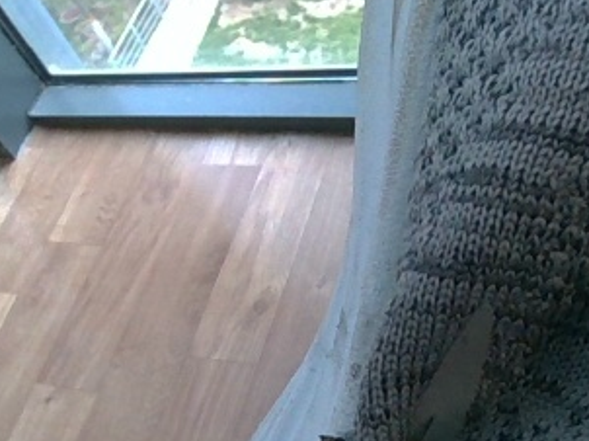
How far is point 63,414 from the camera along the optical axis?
38.78 inches

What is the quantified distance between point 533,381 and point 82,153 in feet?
4.229

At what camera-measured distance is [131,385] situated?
98.4cm

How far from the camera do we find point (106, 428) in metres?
0.953

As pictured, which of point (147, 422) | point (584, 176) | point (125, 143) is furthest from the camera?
point (125, 143)

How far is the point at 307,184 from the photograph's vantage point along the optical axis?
1.120 meters

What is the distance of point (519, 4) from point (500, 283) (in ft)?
0.104

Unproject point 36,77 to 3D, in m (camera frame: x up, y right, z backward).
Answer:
(0.238, -0.434, -1.334)

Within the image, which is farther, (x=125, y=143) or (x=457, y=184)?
(x=125, y=143)

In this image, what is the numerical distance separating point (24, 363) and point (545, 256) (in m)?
1.072

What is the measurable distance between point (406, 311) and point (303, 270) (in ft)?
3.082

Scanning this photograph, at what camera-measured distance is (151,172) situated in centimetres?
122.8

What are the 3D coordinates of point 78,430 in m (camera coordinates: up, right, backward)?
(-0.265, -0.272, -0.962)

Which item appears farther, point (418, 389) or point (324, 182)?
point (324, 182)

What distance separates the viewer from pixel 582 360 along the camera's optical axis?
0.265ft

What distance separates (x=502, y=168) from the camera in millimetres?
82

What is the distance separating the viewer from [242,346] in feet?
3.192

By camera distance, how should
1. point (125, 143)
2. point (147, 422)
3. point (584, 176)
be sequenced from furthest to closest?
point (125, 143) → point (147, 422) → point (584, 176)

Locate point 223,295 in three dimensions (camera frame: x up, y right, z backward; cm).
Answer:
(-10.1, -9.5, -103.5)

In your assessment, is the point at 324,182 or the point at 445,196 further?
the point at 324,182

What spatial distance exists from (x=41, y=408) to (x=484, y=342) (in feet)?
3.310

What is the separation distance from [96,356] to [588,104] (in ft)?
3.329

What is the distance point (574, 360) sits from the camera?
0.081 meters
